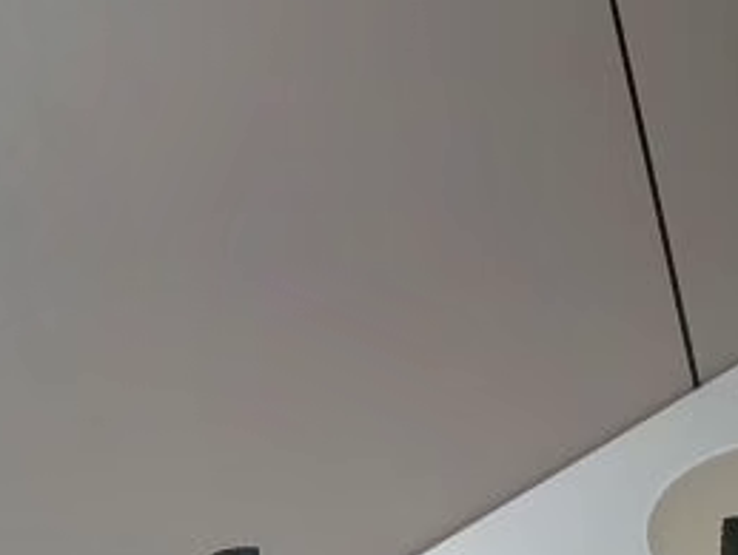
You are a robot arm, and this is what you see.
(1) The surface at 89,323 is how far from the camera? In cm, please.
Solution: Approximately 48.3 cm.
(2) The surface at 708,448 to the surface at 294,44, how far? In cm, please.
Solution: Close to 29.7 cm.
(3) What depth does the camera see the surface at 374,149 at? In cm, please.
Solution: Depth: 51.8 cm.
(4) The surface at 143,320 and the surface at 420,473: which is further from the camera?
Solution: The surface at 420,473, I'd say.
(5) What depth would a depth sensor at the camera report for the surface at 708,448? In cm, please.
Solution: It's roughly 57.9 cm from the lens.
